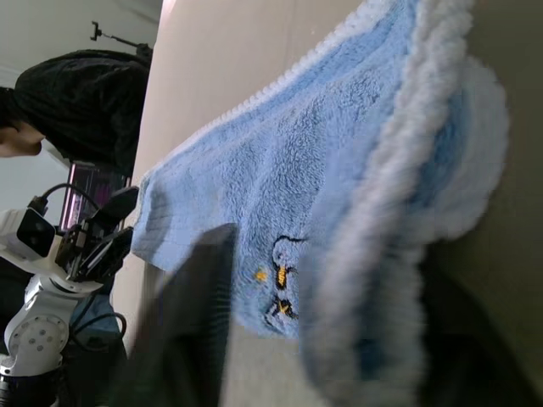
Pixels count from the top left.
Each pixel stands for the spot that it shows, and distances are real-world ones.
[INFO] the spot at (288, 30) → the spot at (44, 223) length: 29.6 cm
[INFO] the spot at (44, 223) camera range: 32.8 cm
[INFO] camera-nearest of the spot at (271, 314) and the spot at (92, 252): the spot at (271, 314)
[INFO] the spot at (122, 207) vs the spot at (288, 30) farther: the spot at (122, 207)
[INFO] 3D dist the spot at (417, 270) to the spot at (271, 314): 5.2 cm
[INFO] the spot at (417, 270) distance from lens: 7.1 cm
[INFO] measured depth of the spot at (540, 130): 7.1 cm
